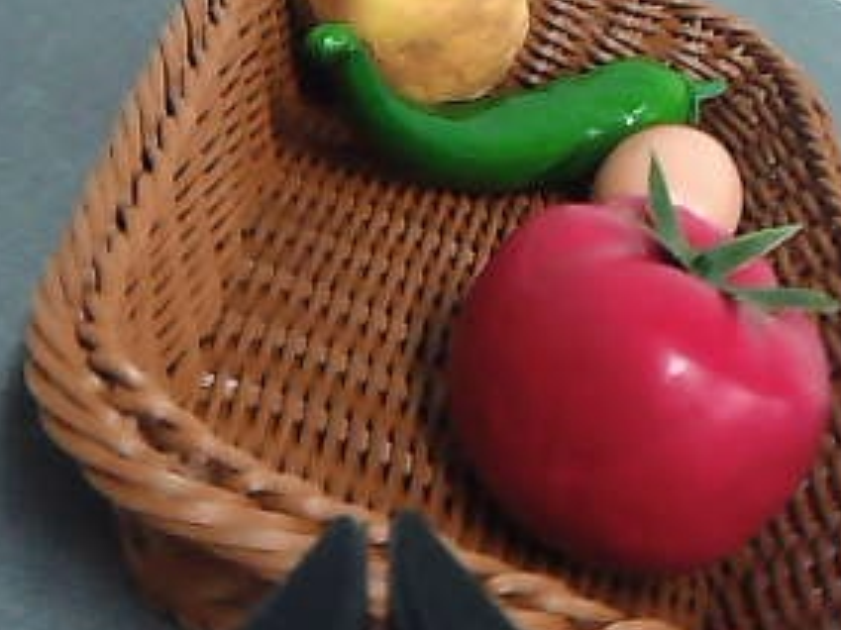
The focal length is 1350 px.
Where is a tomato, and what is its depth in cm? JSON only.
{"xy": [643, 408], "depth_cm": 25.2}
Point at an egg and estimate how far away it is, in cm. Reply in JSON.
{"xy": [702, 176], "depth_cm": 38.9}
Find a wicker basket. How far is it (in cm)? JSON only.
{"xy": [248, 295], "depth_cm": 32.0}
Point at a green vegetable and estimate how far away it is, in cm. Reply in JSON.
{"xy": [539, 138], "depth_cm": 39.4}
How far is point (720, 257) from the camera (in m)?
0.284
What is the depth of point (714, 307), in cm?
26.2
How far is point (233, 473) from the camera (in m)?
0.204
